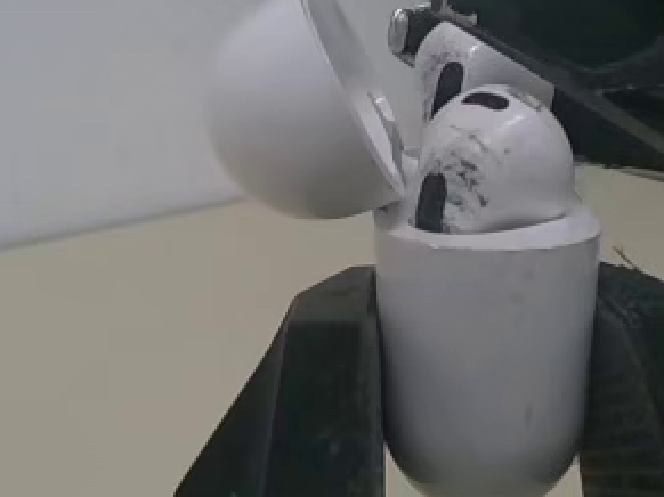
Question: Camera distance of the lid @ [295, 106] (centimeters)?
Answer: 8 cm

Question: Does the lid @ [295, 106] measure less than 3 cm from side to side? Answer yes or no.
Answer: yes

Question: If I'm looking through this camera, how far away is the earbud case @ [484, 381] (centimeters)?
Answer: 8 cm

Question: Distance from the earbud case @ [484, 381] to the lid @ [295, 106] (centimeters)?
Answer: 3 cm

